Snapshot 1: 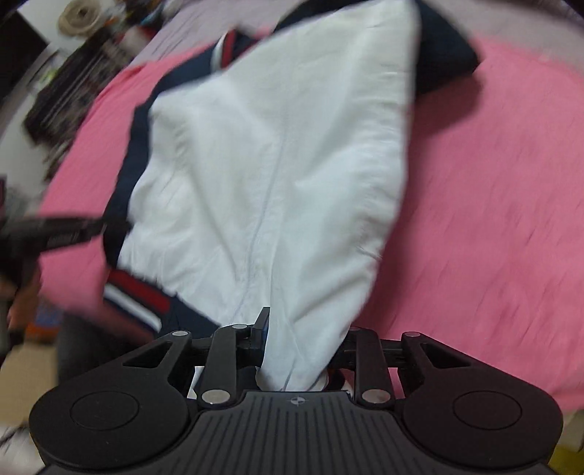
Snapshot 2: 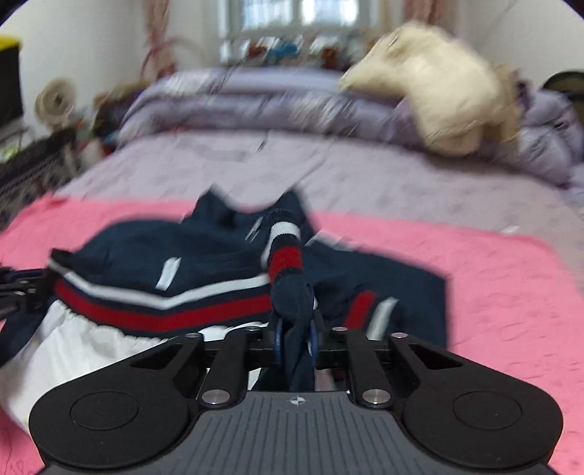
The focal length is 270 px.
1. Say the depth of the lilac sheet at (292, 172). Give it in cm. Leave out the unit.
56.3
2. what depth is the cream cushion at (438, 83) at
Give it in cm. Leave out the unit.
54.5
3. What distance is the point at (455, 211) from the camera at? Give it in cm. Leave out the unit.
44.7
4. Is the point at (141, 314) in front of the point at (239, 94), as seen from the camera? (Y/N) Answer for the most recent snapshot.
Y
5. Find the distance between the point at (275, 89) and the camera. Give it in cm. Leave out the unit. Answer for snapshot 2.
74.8
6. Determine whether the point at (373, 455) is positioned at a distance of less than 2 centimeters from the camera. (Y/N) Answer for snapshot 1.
N
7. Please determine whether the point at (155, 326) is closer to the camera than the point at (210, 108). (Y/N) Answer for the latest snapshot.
Y
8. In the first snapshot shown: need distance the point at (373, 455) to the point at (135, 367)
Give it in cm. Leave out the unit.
6.9
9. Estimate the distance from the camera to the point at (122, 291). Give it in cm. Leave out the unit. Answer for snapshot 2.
22.9
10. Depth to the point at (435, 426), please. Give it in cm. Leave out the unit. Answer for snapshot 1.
4.3
